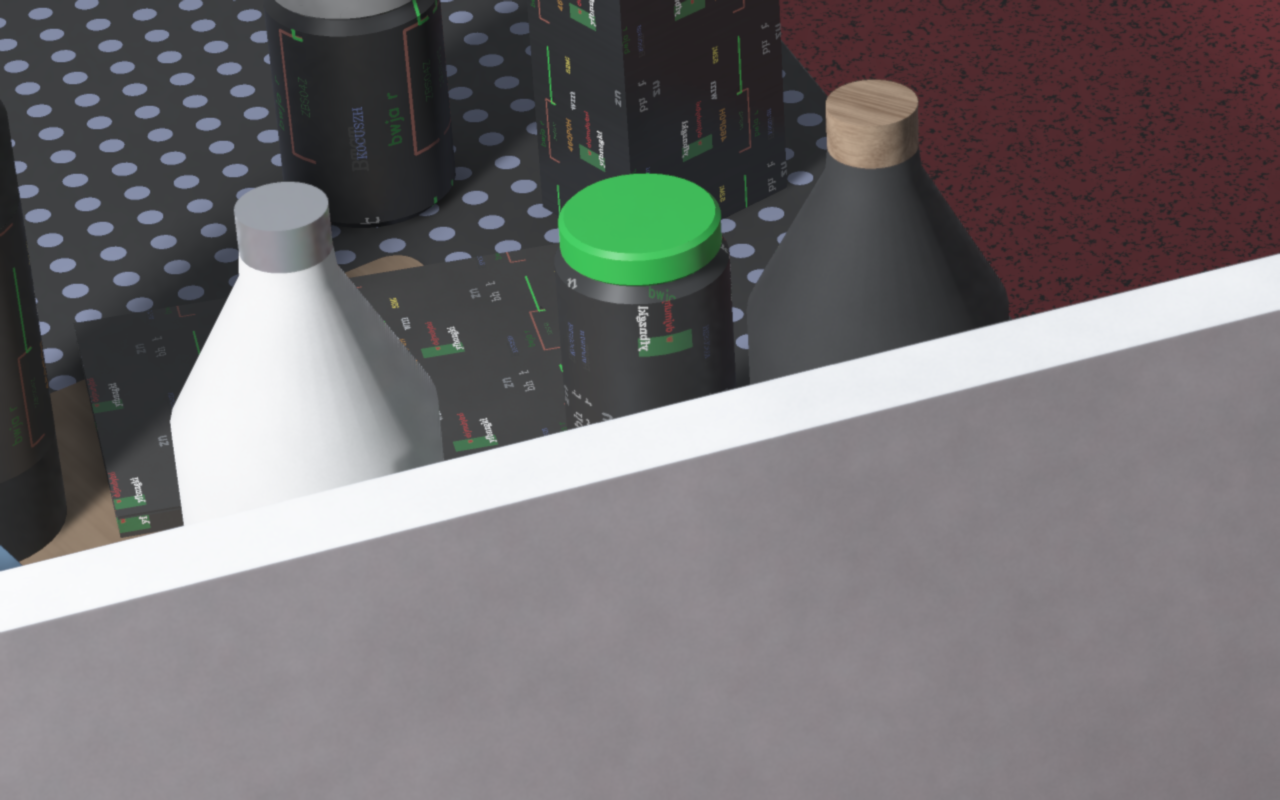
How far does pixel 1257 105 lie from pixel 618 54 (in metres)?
1.653

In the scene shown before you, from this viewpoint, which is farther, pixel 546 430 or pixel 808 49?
pixel 808 49

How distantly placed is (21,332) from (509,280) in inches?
10.33

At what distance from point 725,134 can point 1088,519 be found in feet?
3.349

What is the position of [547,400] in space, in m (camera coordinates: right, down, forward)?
(-0.039, 0.000, 1.877)

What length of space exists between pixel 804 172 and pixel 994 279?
54.2 centimetres

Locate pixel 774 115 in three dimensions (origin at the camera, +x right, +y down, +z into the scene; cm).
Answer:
(6.0, -12.7, 200.6)

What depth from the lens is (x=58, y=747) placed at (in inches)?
36.06

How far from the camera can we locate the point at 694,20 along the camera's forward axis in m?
1.947

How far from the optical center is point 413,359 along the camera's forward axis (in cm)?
147.9

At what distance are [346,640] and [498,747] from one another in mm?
48

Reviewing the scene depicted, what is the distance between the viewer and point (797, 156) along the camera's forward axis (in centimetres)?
205.4

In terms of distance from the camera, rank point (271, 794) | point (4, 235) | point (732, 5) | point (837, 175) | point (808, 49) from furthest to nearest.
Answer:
1. point (808, 49)
2. point (732, 5)
3. point (4, 235)
4. point (837, 175)
5. point (271, 794)

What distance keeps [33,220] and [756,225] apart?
1.079 ft

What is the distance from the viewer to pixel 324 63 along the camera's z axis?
1970mm

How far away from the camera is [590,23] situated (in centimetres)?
193.7

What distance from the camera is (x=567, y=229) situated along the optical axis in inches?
68.64

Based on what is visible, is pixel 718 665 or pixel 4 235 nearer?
pixel 718 665

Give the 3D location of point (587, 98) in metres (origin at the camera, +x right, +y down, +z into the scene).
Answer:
(-0.023, -0.131, 1.963)

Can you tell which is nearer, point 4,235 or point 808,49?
point 4,235

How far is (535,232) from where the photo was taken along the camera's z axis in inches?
79.19

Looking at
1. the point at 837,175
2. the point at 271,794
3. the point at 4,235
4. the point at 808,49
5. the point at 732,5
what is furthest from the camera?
the point at 808,49

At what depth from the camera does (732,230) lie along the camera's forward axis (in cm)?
200.4
